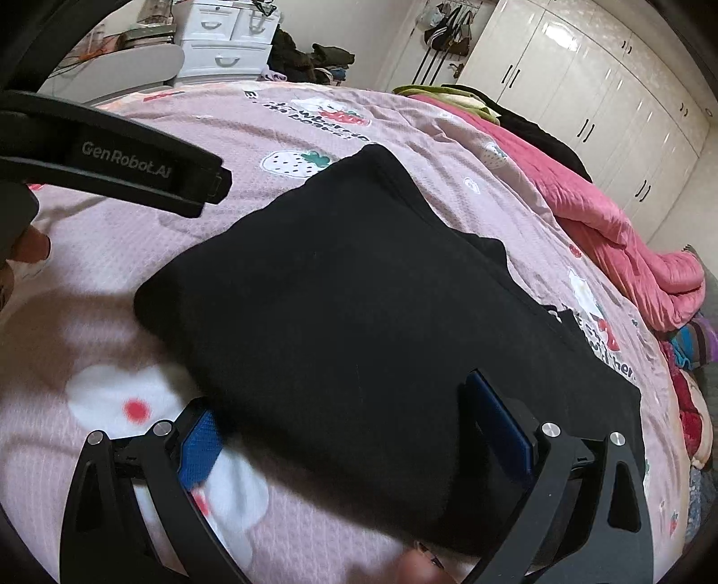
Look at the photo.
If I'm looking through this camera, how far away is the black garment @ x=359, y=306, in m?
0.127 m.
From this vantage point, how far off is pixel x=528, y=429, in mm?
71 mm from the camera.
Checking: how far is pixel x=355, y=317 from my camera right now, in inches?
I'd estimate 4.8 in.
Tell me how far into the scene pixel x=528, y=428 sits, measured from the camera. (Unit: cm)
7.1 cm from the camera.
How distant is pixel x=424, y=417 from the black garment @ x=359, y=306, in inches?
Straight line: 2.3 in.
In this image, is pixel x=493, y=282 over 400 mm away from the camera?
no
